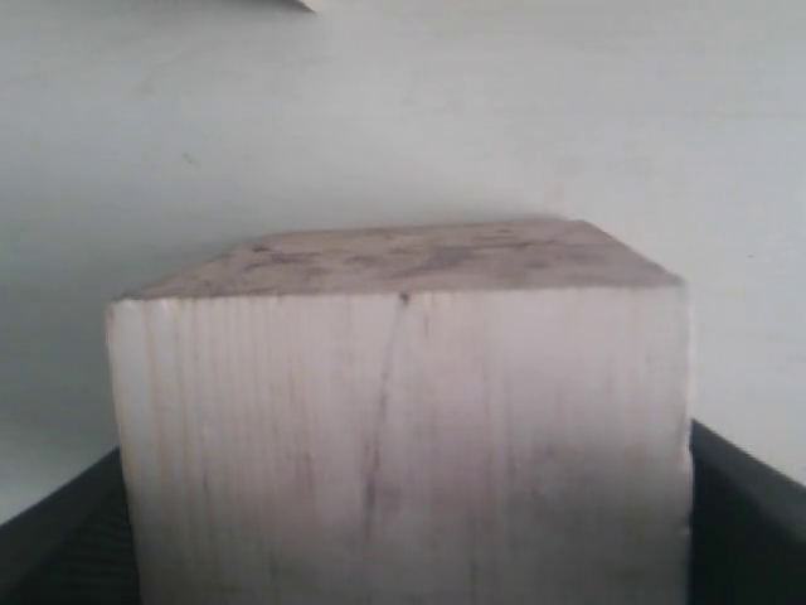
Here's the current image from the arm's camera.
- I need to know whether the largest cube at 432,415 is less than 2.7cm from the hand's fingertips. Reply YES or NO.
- NO
